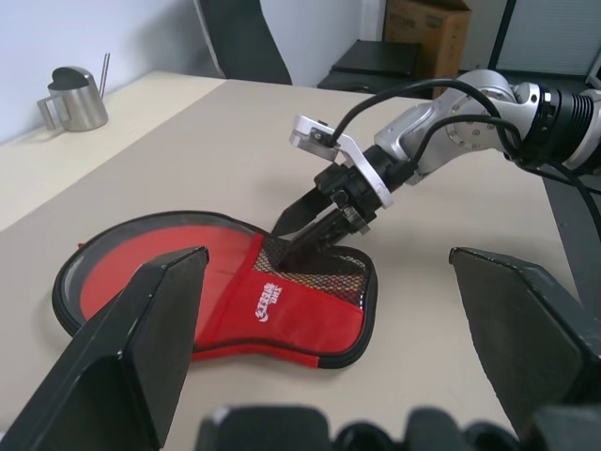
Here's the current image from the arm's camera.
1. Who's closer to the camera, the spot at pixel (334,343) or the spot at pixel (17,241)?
the spot at pixel (334,343)
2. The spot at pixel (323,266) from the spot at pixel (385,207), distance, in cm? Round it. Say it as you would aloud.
seven centimetres
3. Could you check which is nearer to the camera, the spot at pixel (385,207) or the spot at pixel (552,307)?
the spot at pixel (552,307)
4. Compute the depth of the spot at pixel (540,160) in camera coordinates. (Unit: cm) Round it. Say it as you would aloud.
thirty centimetres
